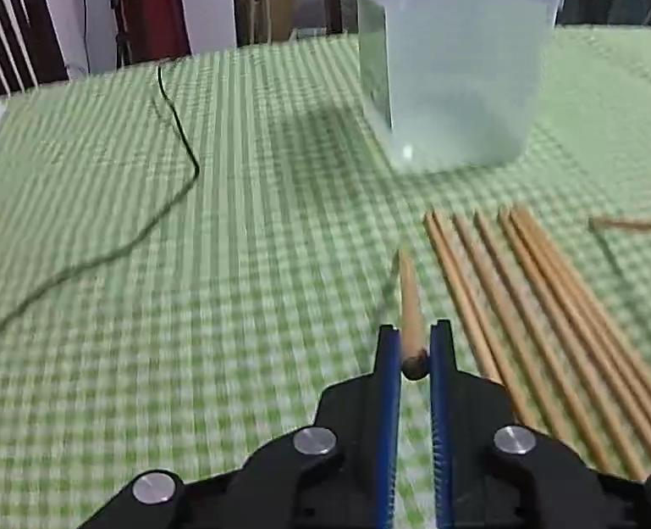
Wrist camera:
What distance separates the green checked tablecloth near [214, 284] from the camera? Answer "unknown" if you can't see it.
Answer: 337 millimeters
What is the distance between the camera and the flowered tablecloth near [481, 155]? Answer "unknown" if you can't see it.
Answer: unknown
